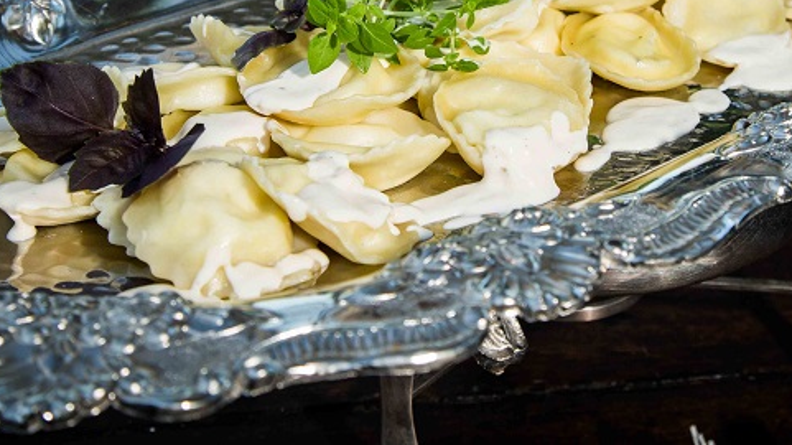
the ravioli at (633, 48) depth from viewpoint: 85.7 centimetres
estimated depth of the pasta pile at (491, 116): 78.1 centimetres
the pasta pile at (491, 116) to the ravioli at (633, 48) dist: 10.3 centimetres
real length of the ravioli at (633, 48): 6.3 centimetres
